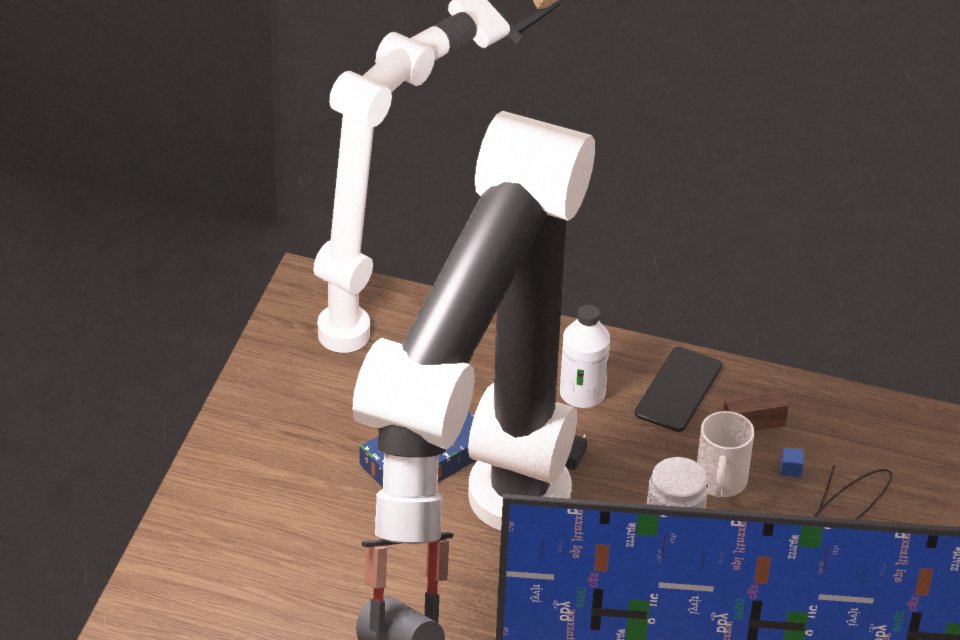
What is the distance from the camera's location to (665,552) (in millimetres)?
3186

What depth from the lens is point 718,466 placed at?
3.71m

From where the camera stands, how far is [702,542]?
3169mm

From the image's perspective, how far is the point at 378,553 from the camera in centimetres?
330.6

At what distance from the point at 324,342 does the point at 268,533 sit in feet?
1.21

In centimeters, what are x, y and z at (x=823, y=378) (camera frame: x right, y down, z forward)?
(49.9, 8.5, 395.0)

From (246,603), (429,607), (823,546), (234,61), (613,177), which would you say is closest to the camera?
(823,546)

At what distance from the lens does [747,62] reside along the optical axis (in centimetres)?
567.1

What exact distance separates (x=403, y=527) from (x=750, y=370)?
2.738 ft

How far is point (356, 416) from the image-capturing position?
3.31 metres

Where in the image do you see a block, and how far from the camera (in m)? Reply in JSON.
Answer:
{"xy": [761, 409], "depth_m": 3.840}

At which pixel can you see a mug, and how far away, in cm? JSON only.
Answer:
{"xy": [726, 452], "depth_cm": 371.2}

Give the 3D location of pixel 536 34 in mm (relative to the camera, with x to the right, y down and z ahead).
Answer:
(119, -600, 5721)

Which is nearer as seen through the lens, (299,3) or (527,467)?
(527,467)

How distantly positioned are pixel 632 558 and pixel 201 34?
2.08 meters

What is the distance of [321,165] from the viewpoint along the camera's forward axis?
212.21 inches

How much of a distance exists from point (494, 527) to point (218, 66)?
1601 mm

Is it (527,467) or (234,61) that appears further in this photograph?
(234,61)

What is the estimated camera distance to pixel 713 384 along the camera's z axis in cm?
393.5
